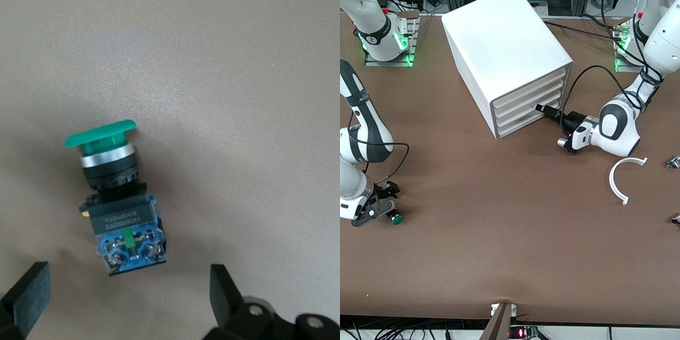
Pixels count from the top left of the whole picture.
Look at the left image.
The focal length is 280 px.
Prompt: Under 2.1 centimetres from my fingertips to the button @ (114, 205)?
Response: no

